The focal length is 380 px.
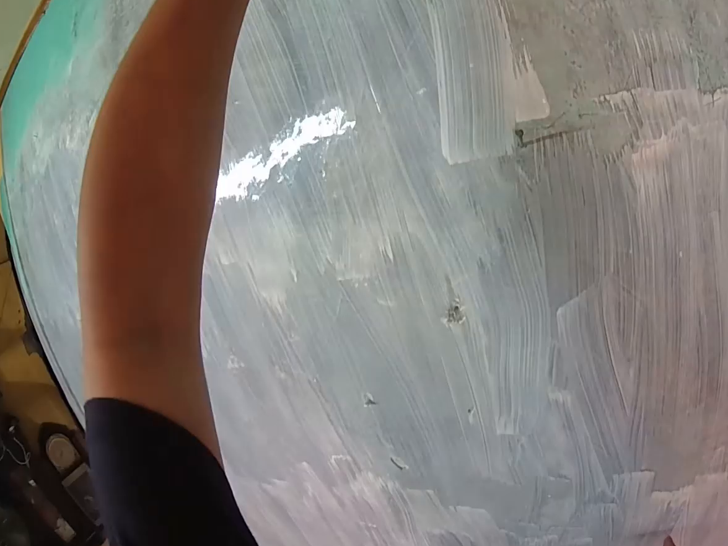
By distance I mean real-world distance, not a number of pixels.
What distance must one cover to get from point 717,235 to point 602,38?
0.22 m

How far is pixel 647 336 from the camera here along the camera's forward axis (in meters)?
0.32

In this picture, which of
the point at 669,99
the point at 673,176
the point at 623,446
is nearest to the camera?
the point at 669,99

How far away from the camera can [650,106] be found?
0.801 feet

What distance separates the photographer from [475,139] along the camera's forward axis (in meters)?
0.33

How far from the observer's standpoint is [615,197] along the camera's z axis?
28.9 cm

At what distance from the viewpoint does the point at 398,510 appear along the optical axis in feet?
1.91

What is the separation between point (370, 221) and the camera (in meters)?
0.41

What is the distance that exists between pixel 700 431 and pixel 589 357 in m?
0.22

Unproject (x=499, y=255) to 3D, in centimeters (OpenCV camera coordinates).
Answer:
(13.3, -1.7, 35.9)

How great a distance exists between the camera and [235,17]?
181 mm

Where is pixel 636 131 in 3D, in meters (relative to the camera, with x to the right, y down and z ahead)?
(0.238, -0.127, 0.259)

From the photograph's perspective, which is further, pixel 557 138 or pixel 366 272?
pixel 366 272

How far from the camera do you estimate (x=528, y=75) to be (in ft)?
0.93

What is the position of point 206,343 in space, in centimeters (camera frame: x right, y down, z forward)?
(-27.4, 12.1, 61.3)

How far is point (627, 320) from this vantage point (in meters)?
0.32

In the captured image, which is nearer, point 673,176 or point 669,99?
point 669,99

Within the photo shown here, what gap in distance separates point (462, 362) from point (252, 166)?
0.34m

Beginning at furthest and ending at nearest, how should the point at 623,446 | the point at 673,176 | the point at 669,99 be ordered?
the point at 623,446 → the point at 673,176 → the point at 669,99

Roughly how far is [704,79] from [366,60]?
0.34 metres

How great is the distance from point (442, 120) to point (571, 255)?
181 mm

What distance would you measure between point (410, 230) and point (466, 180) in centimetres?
7.8

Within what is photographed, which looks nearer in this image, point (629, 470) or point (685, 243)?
point (685, 243)
